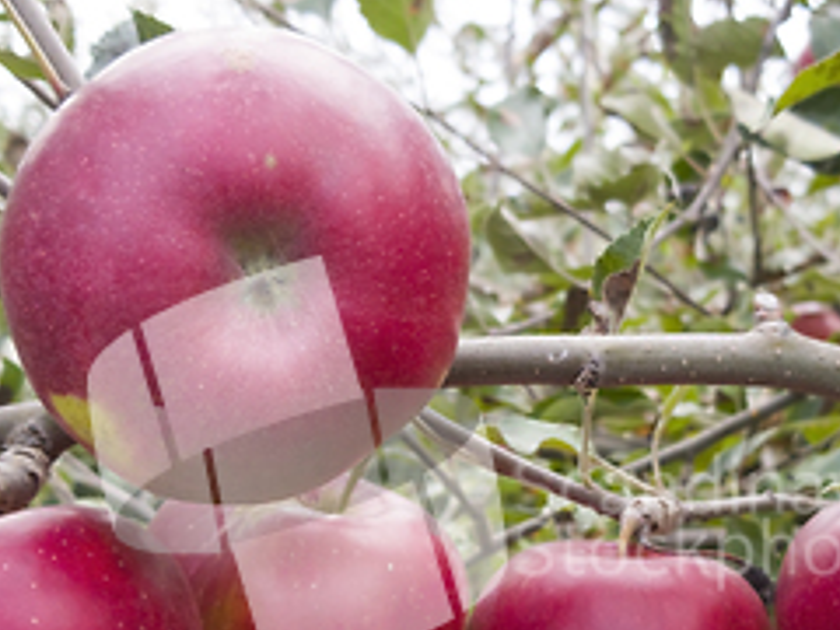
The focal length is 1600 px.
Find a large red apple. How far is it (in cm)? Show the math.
Location: (232, 264)
Opposite edges: (155, 488), (313, 43)
Size in the image = √((313 − 155)² + (488 − 43)²) = 472 px
True size ≈ 8.3 cm
Depth = focal length × true size / size in the image = 1600 × 8.3 / 472 = 28.1 cm
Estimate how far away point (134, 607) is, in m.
0.327
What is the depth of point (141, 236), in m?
0.276
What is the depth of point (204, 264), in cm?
27.9
